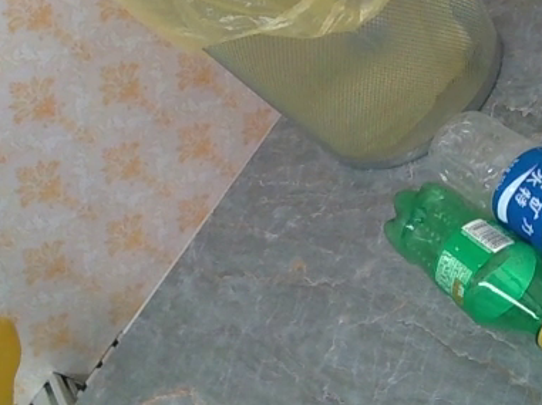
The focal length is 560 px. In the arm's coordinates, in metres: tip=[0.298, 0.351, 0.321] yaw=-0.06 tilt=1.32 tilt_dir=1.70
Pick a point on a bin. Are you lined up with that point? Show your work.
Bin: pixel (363, 71)
Going straight down, the gripper lands: below the image
Gap right in the image: about -0.062 m
Gap up in the image: about 0.302 m
Image right, in the arm's axes = (cos(yaw), sin(yaw)) = (cos(-0.06), sin(-0.06)) = (0.998, -0.060)
Image up, in the arm's axes = (-sin(yaw), cos(yaw)) = (0.060, 0.998)
Move = gap right * image right + gap up * image up = -0.062 * (0.998, -0.060) + 0.302 * (0.060, 0.998) = (-0.044, 0.305) m
Target = tip + move = (0.298, 0.351) + (-0.044, 0.305) = (0.254, 0.656) m
Length of the move = sqrt((-0.044)^2 + 0.305^2) = 0.308 m
Lined up (within 0.02 m)? 0.308 >= 0.02, so no
